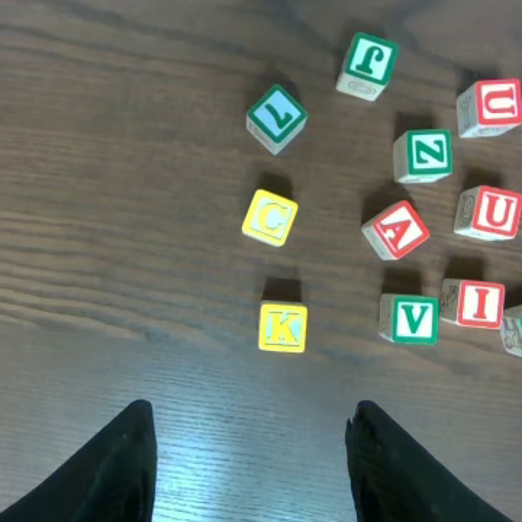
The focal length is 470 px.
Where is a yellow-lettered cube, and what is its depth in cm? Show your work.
Location: (271, 209)
Endpoints: (261, 241), (278, 196)
Span in the image = sqrt((278 - 261)**2 + (241 - 196)**2) = 48 px
True span ~ 3.1 cm
Depth = focal length * true span / span in the image = 470 * 3.1 / 48 = 30.4 cm
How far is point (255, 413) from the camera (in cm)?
33.6
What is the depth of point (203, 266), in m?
0.338
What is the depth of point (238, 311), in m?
0.337
